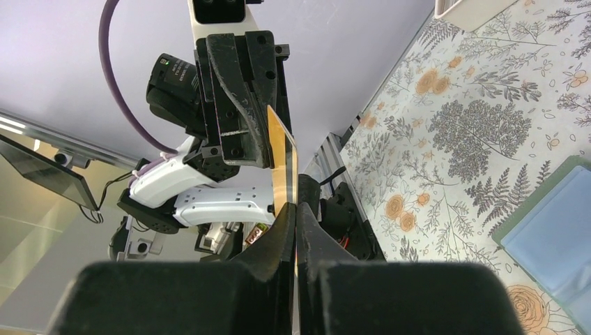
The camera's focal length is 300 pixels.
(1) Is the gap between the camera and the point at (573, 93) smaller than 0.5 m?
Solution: Yes.
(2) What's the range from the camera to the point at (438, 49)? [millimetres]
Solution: Approximately 510 mm.
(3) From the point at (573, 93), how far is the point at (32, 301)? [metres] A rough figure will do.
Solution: Approximately 2.41 m.
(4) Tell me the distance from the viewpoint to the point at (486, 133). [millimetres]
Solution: Approximately 361 mm.
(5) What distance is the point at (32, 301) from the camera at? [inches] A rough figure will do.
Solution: Approximately 67 in.
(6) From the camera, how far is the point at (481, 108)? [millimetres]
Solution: Approximately 382 mm.
